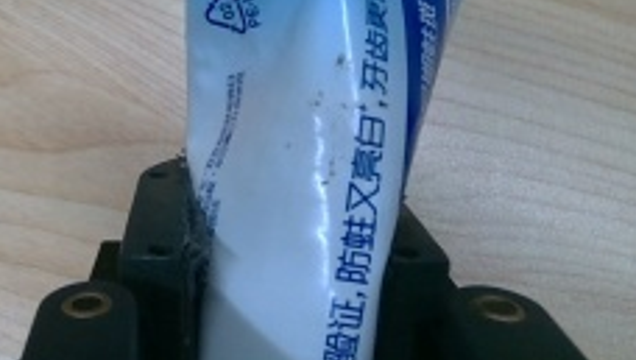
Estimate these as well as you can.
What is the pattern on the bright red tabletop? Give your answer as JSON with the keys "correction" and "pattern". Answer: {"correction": "The tabletop is not bright red; it is a pale wood colour.", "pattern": "wood grain"}
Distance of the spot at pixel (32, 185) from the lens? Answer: 0.154 metres
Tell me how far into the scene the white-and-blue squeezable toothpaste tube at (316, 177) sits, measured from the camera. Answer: 0.068 metres
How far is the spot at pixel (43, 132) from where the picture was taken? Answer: 0.158 metres
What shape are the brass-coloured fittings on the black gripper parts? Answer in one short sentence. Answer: They are round rings with a hole in the middle.
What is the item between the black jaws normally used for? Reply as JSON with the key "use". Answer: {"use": "cleaning teeth"}
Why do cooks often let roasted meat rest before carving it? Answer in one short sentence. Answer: Resting helps the meat keep more of its juices when it is cut.
